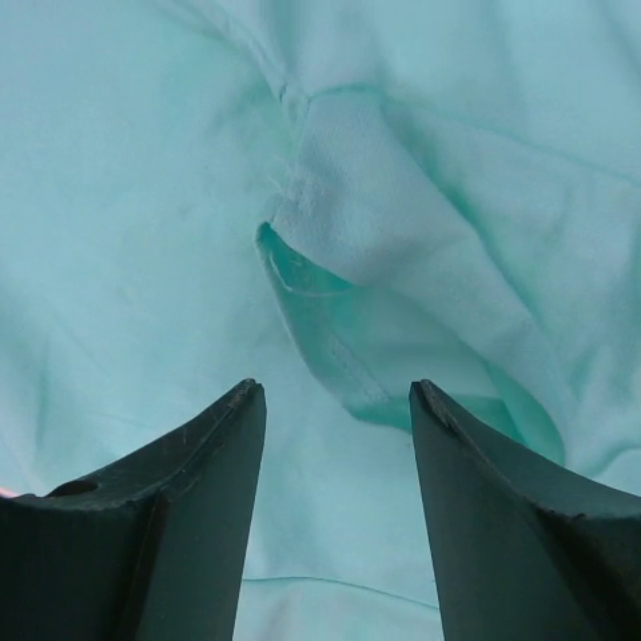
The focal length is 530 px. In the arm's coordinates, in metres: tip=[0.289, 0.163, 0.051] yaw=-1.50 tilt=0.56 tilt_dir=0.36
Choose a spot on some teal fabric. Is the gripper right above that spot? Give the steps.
Teal fabric: at (242, 254)
Spot straight below the gripper: (358, 338)
Error right in the picture ~ -0.043 m
Error up in the picture ~ 0.028 m
Picture right, in the arm's axes = (cos(yaw), sin(yaw)) = (cos(-1.50), sin(-1.50)) = (0.071, -0.997)
Picture up, in the arm's axes = (-sin(yaw), cos(yaw)) = (0.997, 0.071)
Move = error right * picture right + error up * picture up = -0.043 * (0.071, -0.997) + 0.028 * (0.997, 0.071) = (0.025, 0.045) m
New position = tip + move = (0.289, 0.163) + (0.025, 0.045) = (0.314, 0.208) m
Distance to move = sqrt(0.025**2 + 0.045**2) = 0.051 m
Lined up (within 0.02 m)? 0.051 >= 0.02, so no
